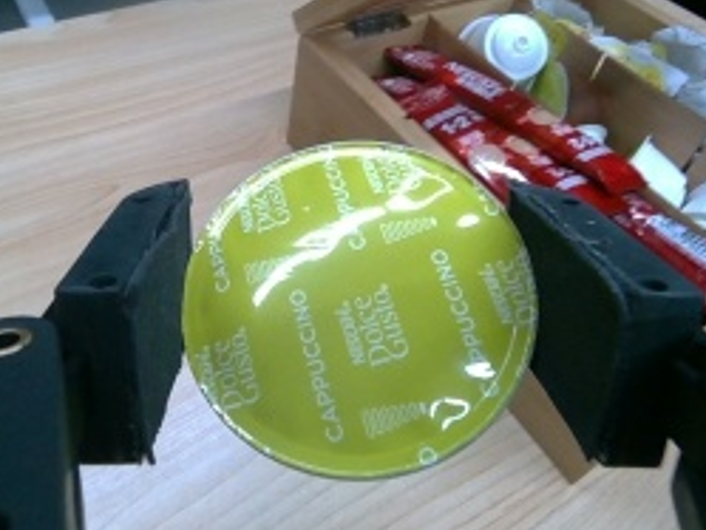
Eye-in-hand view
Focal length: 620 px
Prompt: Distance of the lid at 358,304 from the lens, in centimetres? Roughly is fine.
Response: around 8 centimetres

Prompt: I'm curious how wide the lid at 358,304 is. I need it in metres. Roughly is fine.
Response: around 0.04 metres

